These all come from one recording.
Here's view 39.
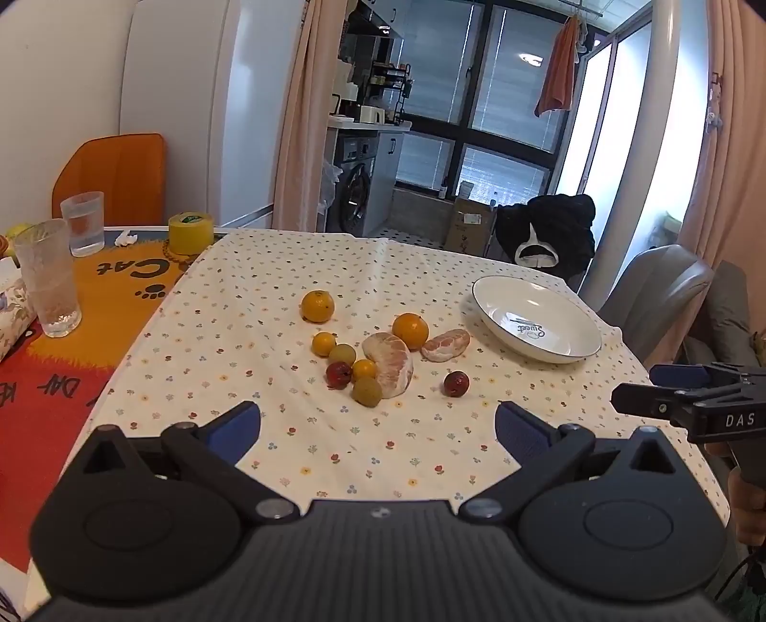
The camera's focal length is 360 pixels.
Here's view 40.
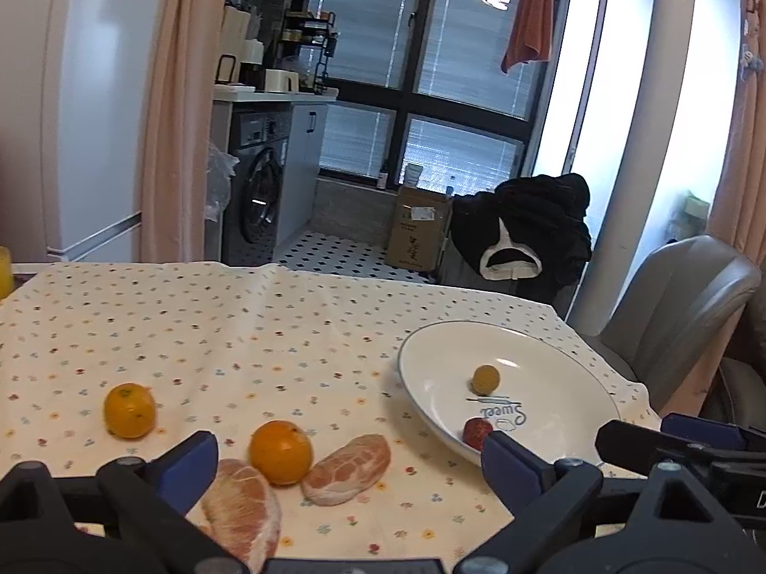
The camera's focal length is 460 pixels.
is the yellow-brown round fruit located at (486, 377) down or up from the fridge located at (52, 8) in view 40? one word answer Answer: down
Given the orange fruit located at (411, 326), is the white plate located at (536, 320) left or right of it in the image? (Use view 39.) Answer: right
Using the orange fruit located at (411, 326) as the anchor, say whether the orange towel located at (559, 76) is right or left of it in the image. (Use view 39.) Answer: right
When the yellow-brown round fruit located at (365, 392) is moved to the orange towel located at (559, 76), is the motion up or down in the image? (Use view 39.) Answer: up
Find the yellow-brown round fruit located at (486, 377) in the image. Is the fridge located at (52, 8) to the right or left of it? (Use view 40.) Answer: left
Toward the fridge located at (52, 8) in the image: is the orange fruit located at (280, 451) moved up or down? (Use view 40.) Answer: up
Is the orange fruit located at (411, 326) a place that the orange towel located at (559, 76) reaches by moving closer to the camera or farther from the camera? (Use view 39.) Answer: closer
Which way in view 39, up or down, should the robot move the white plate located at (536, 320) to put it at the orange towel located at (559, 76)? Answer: up
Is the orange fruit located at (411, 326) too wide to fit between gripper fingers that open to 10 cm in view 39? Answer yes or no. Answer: No
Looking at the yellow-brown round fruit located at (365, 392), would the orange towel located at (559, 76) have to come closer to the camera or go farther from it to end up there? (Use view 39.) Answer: closer
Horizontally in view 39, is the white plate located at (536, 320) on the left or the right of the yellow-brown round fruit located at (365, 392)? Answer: right
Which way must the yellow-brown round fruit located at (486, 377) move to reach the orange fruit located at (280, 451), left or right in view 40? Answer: left
